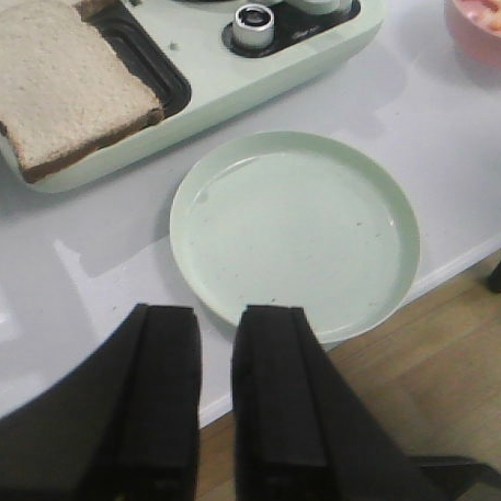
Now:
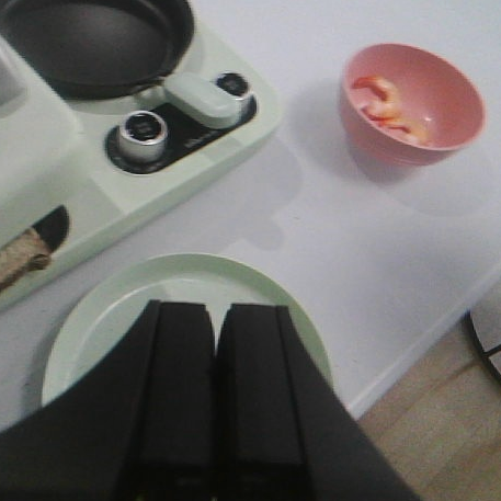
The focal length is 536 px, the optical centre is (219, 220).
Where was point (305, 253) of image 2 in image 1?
[403, 144]
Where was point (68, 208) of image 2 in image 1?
[189, 83]
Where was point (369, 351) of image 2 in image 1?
[462, 228]
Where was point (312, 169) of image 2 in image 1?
[416, 74]
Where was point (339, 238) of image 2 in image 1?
[439, 133]
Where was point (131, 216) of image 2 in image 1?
[241, 93]
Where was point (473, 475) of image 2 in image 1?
out of view
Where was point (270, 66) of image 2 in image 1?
out of view
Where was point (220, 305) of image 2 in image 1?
[318, 179]
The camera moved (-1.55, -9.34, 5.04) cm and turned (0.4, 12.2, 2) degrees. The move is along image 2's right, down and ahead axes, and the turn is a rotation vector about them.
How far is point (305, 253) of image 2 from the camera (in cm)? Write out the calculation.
In image 1: (403, 144)
Lens distortion: small
Without the rotation = (403, 144) rotated by (-0.4, -12.2, -2) degrees = (280, 147)
Parallax in y = 147 - 253 = -106 px
Pixels from centre = 147 - 220 = -73 px
Depth = (focal length * move down - pixels from centre * move ahead) / parallax = (536 * (-9.34) - (-73) * 5.04) / (-106) = (-5006.24 - (-367.92)) / (-106) = -4638.32 / (-106) = 43.8 cm
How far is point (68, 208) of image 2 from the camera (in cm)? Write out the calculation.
In image 1: (189, 83)
Lens distortion: small
Without the rotation = (189, 83) rotated by (-0.4, -12.2, -2) degrees = (67, 85)
Parallax in y = 85 - 208 = -123 px
Pixels from centre = 85 - 220 = -135 px
Depth = (focal length * move down - pixels from centre * move ahead) / parallax = (536 * (-9.34) - (-135) * 5.04) / (-123) = (-5006.24 - (-680.4)) / (-123) = -4325.84 / (-123) = 35.2 cm
